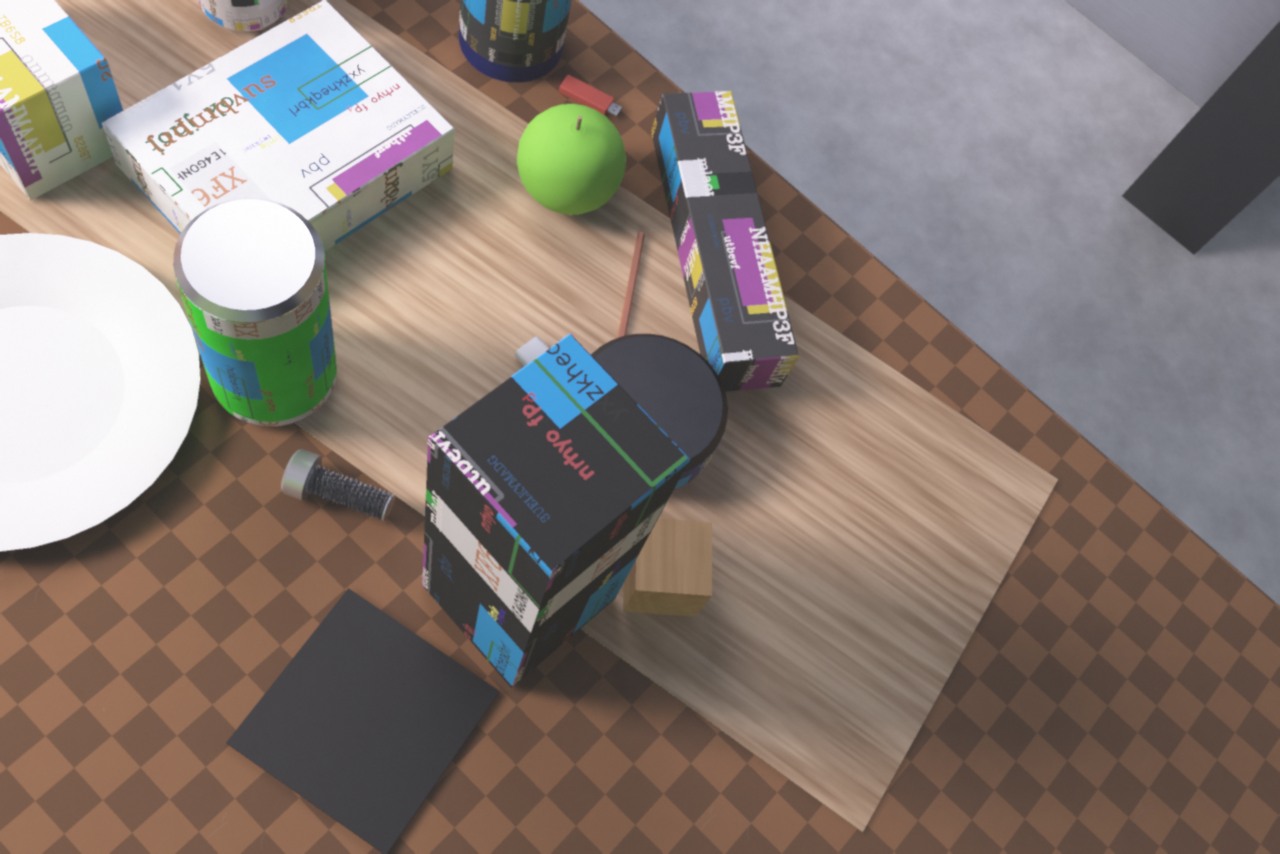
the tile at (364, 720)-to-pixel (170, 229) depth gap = 93 mm
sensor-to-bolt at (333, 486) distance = 630 mm
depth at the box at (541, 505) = 458 mm
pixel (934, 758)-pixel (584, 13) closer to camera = pixel (934, 758)
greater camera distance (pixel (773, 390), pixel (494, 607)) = pixel (773, 390)
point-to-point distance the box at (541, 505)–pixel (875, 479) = 299 mm
